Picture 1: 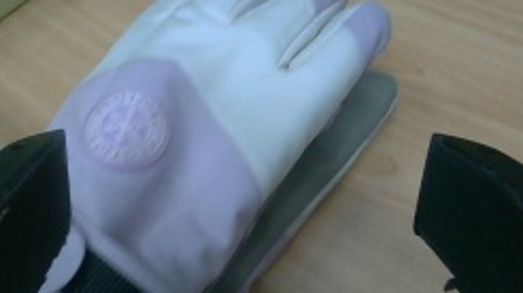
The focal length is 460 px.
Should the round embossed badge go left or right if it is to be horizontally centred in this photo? Right.
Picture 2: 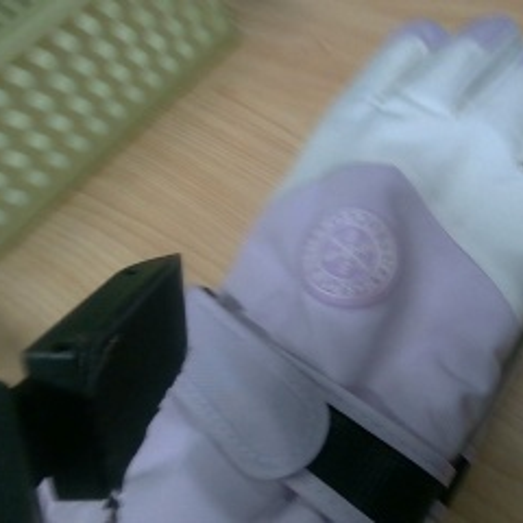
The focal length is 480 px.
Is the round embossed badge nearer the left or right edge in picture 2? Right.
